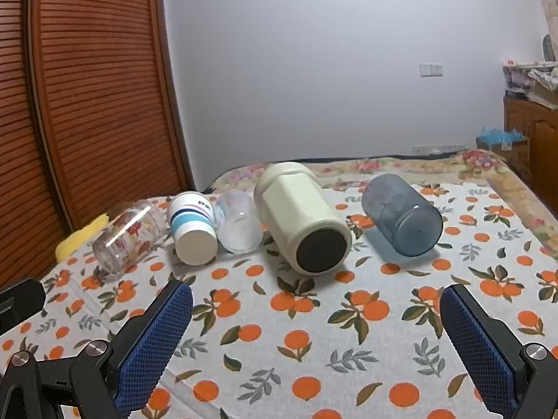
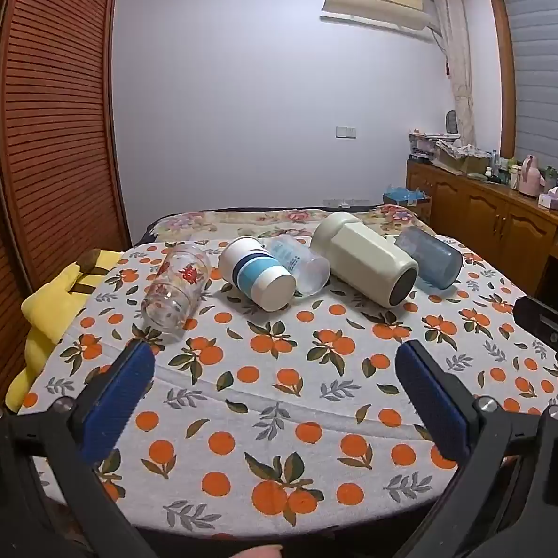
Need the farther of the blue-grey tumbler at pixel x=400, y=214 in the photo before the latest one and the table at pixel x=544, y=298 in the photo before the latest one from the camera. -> blue-grey tumbler
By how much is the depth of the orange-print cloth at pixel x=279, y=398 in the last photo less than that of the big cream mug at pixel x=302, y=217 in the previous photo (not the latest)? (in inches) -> 2.8
